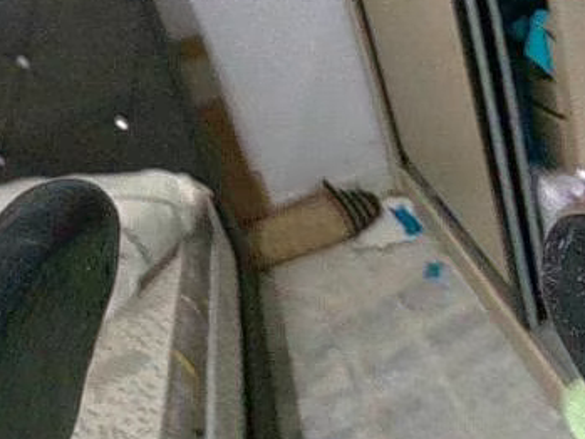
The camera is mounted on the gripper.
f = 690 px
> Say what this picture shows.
A blurry indoor view of a narrow strip of pale floor between a pale covered edge and tall beige panels, with a tan object with a striped end and small blue scraps on the floor.
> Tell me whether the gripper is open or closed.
Open
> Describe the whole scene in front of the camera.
The view looks down at a pale floor in a narrow space beside a white wall, with a tan object that has a dark striped end lying near the corner. Tall beige sliding panels stand on the right, and small bits of blue lie on the floor. On the left are a dark surface with a few white spots and a pale covered edge.
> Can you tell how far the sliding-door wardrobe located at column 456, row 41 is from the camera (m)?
Close to 0.932 meters.
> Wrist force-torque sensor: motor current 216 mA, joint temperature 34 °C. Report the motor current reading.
216 mA
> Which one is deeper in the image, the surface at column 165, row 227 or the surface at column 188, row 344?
The surface at column 165, row 227 is farther.
